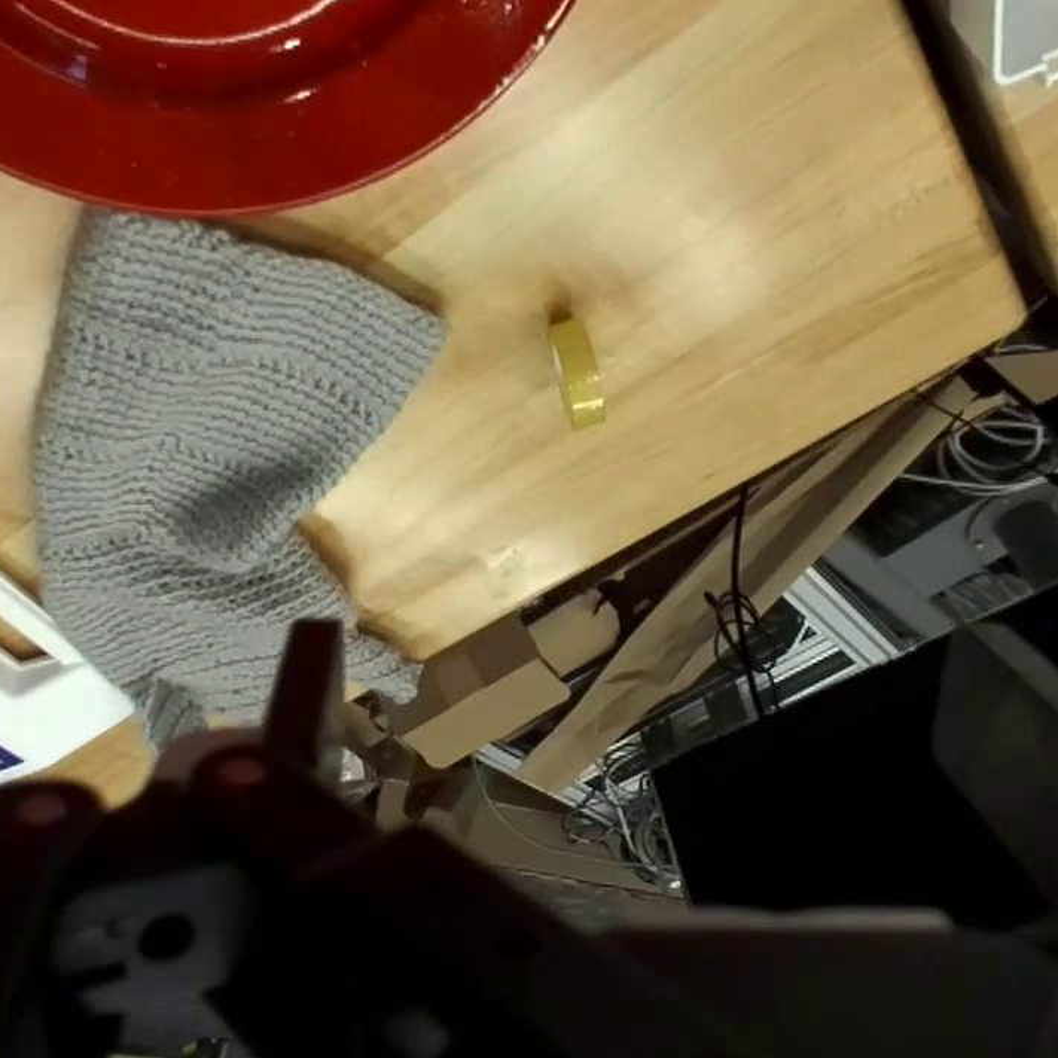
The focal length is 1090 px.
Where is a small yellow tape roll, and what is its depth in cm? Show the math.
Position in the image: (576, 362)
Opposite edges: (567, 320), (589, 426)
Size in the image = √((589 - 567)² + (426 - 320)²) = 108 px
True size ≈ 4.4 cm
Depth = focal length · true size / size in the image = 1090 · 4.4 / 108 = 44.4 cm
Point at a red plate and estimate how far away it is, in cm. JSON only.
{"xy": [165, 106], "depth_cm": 35.9}
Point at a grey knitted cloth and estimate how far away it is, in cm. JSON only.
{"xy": [238, 359], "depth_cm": 43.5}
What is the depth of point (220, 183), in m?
0.37
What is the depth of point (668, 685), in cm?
214.9
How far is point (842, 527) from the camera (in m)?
1.89
